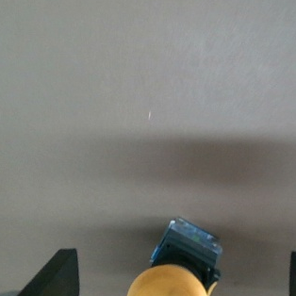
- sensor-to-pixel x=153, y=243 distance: 24.8 cm.
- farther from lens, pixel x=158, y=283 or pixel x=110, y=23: Pixel x=110, y=23.
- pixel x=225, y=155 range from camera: 23.1 cm.
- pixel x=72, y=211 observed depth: 25.9 cm.
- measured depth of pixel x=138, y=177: 24.6 cm.
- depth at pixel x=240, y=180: 23.0 cm.
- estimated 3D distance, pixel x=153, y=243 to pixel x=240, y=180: 7.2 cm.
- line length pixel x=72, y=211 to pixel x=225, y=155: 11.0 cm.
